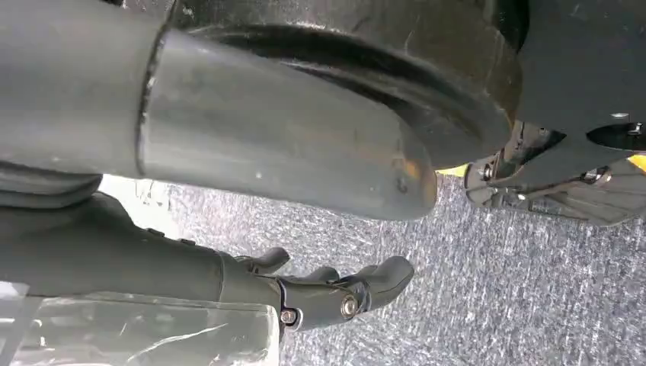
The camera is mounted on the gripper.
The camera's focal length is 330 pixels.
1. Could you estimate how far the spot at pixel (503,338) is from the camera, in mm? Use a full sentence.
The estimated depth of the spot at pixel (503,338) from the camera is 393 mm.
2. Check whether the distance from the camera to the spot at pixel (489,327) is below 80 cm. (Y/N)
Y.
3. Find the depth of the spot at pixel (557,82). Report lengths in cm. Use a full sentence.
In this image, the depth of the spot at pixel (557,82) is roughly 11.2 cm.
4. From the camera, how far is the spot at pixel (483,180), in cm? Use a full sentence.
The spot at pixel (483,180) is at a depth of 40.7 cm.
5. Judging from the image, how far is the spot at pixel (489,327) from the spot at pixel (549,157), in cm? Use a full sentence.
The distance of the spot at pixel (489,327) from the spot at pixel (549,157) is about 28.1 cm.
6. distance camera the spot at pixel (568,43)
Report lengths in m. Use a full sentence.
The range from the camera to the spot at pixel (568,43) is 0.091 m.
